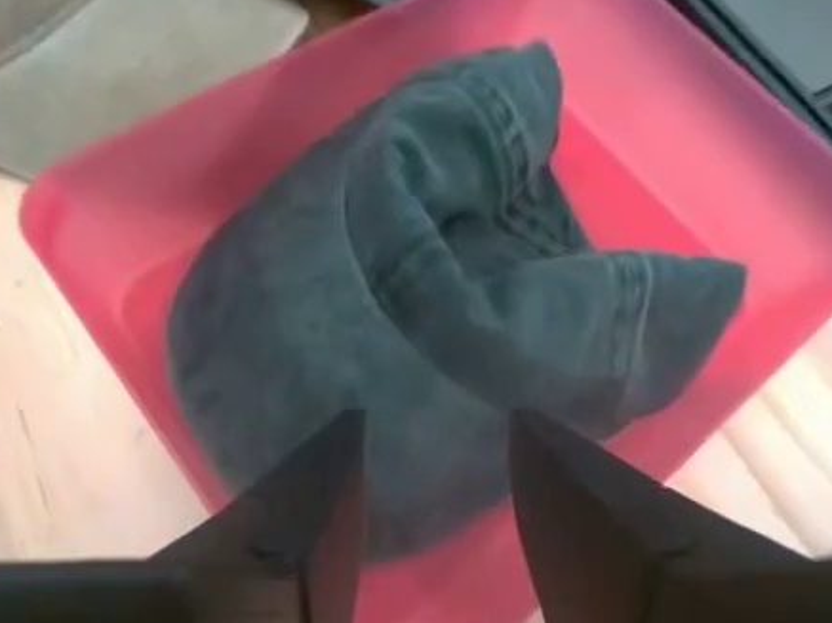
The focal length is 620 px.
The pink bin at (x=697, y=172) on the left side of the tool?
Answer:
No.
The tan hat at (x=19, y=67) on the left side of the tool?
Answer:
Yes.
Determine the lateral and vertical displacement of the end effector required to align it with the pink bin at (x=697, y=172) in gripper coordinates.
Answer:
Move 12.9 centimeters to the right and 2.4 centimeters up.
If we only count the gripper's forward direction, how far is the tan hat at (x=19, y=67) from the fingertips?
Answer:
Around 15.3 centimeters to go.
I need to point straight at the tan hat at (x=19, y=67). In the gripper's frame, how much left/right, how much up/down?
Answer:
The sideways and vertical offset from the gripper's axis to the tan hat at (x=19, y=67) is 14.8 centimeters to the left and 6.7 centimeters up.
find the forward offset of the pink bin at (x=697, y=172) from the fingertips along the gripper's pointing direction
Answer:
About 19.0 centimeters along the axis.
